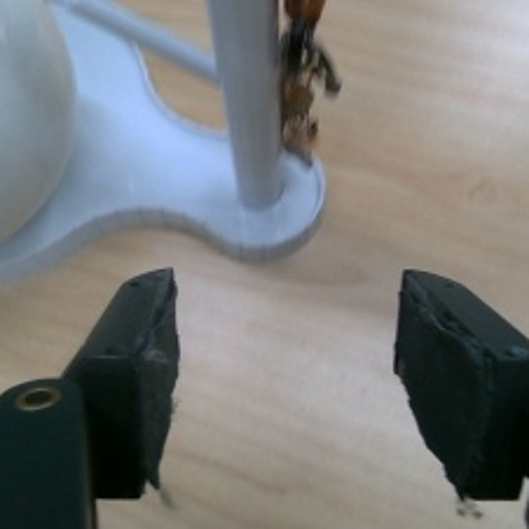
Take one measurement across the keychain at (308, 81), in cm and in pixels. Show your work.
Physical span: about 1.8 cm
Edge pixels: (282, 81), (338, 81)
Apparent span = 338 - 282 = 56 px
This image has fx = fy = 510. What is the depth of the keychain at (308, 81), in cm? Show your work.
Distance = focal length * physical span / apparent span = 510 * 1.8 / 56 = 16.4 cm
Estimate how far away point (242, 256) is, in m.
0.23
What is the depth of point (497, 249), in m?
0.22
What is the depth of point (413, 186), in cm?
23.5
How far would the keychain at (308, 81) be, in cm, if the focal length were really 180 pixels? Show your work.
Distance = focal length * physical span / apparent span = 180 * 1.8 / 56 = 5.8 cm
